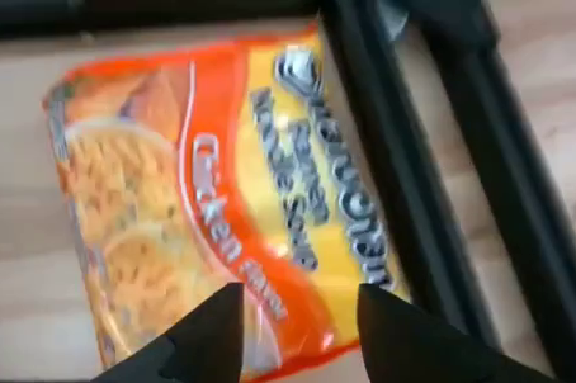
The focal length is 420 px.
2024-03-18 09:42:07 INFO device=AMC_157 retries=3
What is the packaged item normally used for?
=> It is normally cooked in hot water to make a quick meal.
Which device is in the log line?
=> The device in the log line is AMC_157.
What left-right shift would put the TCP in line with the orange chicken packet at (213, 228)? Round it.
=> Left 3 cm.
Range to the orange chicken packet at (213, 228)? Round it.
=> 13 cm.
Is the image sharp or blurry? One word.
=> Blurry.
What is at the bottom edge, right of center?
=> It is a dark finger of the gripper.
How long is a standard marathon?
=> A standard marathon is about 42.2 kilometers long.
